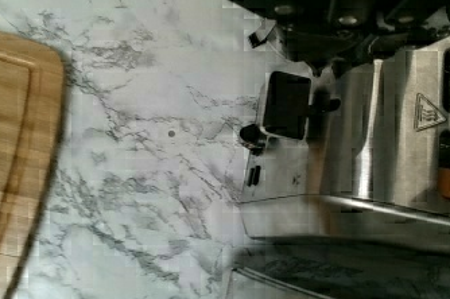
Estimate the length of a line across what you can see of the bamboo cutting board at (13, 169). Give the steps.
True size ≈ 19.0 cm
Edge pixels: (13, 37), (13, 279)
Size in pixels = 279 - 37 = 242 px
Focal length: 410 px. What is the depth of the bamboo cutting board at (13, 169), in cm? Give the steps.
Distance from the camera = focal length · true size / size in pixels = 410 · 19.0 / 242 = 32.2 cm
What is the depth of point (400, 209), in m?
0.221
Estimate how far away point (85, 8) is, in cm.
37.7
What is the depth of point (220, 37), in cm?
40.7
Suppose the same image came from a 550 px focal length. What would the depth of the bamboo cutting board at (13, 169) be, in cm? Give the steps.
Distance from the camera = focal length · true size / size in pixels = 550 · 19.0 / 242 = 43.2 cm
